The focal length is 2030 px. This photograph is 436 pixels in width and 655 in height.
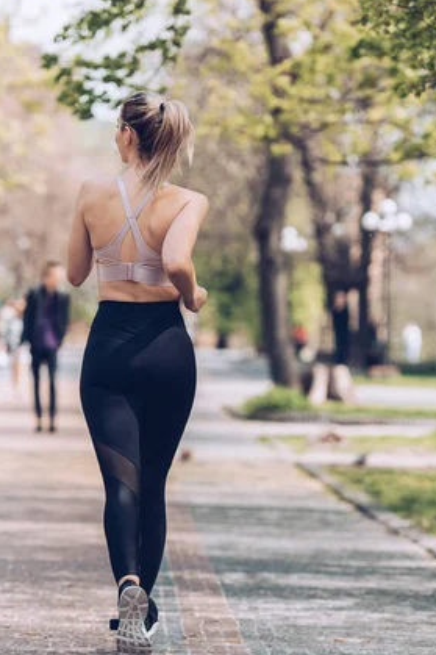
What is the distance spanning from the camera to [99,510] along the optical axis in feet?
43.7

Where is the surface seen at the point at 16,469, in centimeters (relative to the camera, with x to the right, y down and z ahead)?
(-167, 118, 1683)

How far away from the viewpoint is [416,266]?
6699 cm

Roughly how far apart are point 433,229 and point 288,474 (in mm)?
37579

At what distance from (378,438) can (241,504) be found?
28.5 feet

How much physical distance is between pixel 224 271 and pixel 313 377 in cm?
3792

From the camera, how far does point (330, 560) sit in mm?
10751

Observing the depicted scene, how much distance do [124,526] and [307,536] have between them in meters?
5.12

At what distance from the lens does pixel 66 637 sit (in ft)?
25.2

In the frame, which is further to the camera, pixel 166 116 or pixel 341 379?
pixel 341 379

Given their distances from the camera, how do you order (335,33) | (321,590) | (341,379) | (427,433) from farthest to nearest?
(341,379)
(427,433)
(335,33)
(321,590)

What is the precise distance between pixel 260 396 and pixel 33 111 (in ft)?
17.8

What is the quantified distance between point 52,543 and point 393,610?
9.70 feet

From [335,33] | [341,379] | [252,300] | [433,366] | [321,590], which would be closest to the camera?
[321,590]

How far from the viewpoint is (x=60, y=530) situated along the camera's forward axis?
11907mm

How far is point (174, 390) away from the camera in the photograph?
704 cm

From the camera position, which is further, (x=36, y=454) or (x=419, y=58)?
(x=36, y=454)

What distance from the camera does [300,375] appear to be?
32017mm

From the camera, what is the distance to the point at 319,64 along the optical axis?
17.9 m

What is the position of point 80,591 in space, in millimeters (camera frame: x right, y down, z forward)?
(-616, 1184, 9091)

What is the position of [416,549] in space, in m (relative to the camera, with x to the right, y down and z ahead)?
(1.13, 1.26, 11.53)

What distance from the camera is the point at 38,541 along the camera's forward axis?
1126 cm

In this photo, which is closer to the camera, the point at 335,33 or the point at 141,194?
the point at 141,194
